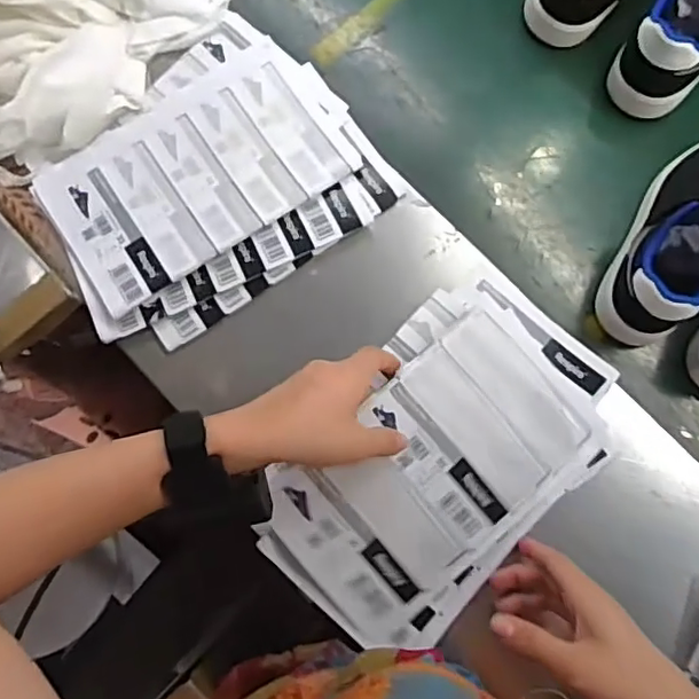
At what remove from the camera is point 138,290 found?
1.681ft

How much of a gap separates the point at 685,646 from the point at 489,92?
49.4cm

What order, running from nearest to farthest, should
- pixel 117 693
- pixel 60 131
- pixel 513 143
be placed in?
pixel 60 131 < pixel 513 143 < pixel 117 693

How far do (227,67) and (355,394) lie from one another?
0.32 meters

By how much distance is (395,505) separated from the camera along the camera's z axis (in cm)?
47.7

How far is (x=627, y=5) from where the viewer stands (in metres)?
0.58

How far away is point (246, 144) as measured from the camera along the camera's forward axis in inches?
21.52

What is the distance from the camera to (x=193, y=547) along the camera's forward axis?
1.06m

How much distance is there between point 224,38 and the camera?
0.56m

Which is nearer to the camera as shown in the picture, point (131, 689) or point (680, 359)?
point (680, 359)

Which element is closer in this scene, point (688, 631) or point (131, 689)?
point (688, 631)

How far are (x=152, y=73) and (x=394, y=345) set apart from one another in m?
0.32

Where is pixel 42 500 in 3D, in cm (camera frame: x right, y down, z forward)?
(-16.7, 8.2, 35.5)

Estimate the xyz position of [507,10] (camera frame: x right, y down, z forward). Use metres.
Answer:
(0.149, -0.319, 0.616)

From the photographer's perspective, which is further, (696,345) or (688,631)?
(696,345)

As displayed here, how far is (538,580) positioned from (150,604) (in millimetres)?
779

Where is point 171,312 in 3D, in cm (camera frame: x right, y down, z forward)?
(-14.2, -3.0, 52.1)

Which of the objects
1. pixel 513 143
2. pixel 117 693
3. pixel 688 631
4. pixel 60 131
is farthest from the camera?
pixel 117 693

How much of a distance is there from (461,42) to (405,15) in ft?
0.19

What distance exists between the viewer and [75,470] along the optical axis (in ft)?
1.18

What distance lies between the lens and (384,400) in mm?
490

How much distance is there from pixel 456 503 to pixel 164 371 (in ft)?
0.81

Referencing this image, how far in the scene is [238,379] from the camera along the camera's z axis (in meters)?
0.51
